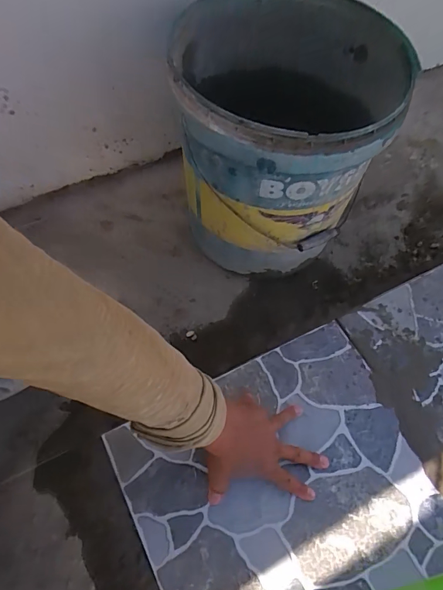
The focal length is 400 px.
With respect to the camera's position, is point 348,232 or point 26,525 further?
point 348,232

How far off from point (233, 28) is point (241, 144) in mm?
309

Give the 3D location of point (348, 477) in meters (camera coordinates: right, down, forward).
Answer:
(0.176, 0.254, 0.541)

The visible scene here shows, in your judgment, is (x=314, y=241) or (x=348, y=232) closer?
(x=314, y=241)

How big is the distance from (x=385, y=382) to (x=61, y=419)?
49.4 cm

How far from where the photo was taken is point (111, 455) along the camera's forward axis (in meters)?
0.545

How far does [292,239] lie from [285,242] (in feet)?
0.043

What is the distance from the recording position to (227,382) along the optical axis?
1.973 feet

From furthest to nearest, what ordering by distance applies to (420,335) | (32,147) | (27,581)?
1. (32,147)
2. (420,335)
3. (27,581)

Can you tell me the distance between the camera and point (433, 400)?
23.64 inches

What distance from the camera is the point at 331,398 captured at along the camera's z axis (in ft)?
1.955

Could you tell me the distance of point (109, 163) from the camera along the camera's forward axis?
824 mm

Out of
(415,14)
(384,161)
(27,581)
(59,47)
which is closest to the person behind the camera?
(27,581)

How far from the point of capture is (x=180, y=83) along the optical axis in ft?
1.608

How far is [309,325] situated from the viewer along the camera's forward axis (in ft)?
2.170

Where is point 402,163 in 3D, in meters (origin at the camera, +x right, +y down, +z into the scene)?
(0.410, -0.297, 0.918)

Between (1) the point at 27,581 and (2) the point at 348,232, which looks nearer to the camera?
(1) the point at 27,581

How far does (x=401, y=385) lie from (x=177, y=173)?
0.611 metres

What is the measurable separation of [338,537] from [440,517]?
0.467ft

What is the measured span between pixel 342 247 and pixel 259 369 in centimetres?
32.6

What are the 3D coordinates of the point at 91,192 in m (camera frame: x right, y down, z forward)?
(-0.268, -0.210, 0.832)

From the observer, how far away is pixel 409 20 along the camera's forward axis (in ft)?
3.444

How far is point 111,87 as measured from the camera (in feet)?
2.304
